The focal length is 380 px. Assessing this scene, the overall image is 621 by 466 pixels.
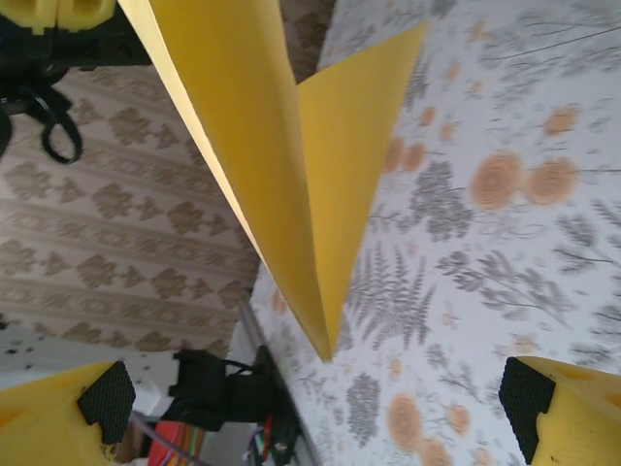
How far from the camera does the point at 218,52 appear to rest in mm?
74

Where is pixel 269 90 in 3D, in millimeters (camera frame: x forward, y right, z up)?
(79, -9, 30)

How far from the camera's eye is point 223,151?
7.7 cm

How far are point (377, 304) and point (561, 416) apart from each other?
0.29 metres

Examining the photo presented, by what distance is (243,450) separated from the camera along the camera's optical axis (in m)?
0.60

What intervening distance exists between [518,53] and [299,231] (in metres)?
0.27

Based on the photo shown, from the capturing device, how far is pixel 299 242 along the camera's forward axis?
8.4cm

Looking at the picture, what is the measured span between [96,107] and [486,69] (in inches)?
25.15

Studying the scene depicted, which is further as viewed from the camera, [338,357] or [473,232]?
[338,357]

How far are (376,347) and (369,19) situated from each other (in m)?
0.45

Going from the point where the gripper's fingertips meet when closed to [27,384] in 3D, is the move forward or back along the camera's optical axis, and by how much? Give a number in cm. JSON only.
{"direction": "back", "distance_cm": 1.7}

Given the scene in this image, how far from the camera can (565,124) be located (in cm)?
22.4

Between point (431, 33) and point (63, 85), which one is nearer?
point (431, 33)

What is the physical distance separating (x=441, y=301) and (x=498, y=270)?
0.05 metres

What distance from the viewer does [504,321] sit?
234mm

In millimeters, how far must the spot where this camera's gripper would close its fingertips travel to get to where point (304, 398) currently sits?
401

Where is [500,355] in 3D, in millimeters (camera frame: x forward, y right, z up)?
(231, 115, -76)

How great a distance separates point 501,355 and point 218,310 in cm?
67.9

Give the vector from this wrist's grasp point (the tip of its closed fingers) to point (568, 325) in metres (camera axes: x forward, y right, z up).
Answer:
(0.105, 0.134, -0.014)

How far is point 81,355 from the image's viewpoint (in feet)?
1.37

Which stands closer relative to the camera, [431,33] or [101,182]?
[431,33]

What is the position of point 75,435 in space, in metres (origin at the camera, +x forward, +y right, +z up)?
(0.072, -0.046, -0.039)

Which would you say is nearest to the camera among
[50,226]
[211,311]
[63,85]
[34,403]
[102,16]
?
[34,403]

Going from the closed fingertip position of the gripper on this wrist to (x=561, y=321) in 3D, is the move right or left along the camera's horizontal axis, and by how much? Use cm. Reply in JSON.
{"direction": "right", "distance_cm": 13.2}

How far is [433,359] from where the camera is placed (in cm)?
28.0

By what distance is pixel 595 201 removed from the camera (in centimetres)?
19.9

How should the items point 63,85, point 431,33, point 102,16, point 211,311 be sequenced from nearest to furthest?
point 102,16 → point 431,33 → point 63,85 → point 211,311
